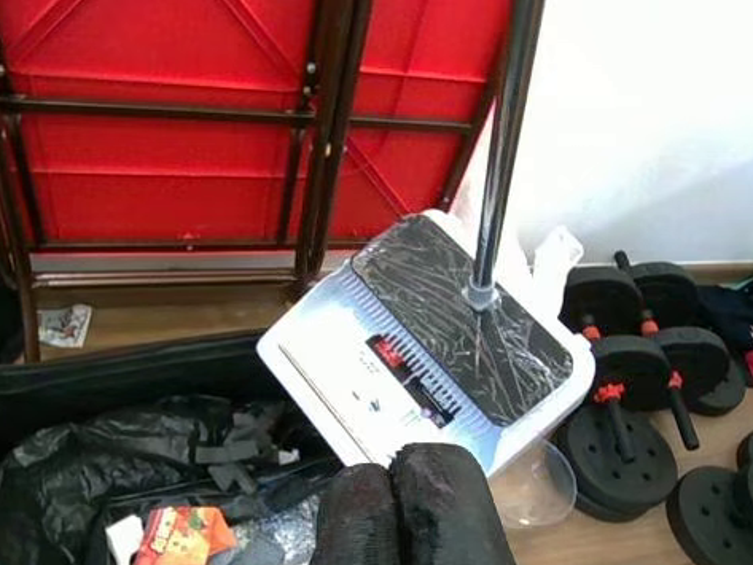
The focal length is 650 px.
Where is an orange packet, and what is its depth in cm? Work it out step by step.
Position in the image: (172, 535)
Edge pixels: (144, 532), (211, 558)
Size in the image = sqrt((211 - 144)**2 + (558 - 532)**2) = 72 px
Real size ~ 7.8 cm
Depth = focal length * real size / size in the image = 650 * 7.8 / 72 = 70.4 cm
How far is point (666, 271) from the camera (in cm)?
115.7
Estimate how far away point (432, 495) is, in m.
0.081
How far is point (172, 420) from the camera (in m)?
0.715
